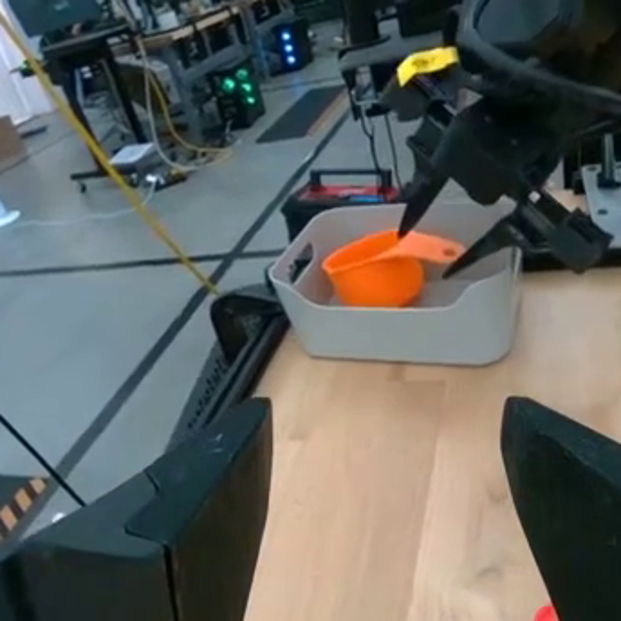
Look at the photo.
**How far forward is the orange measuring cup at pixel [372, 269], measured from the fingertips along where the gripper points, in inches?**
approx. 15.0 in

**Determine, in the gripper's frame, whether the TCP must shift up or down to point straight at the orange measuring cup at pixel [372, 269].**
down

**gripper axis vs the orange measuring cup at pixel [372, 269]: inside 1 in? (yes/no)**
no

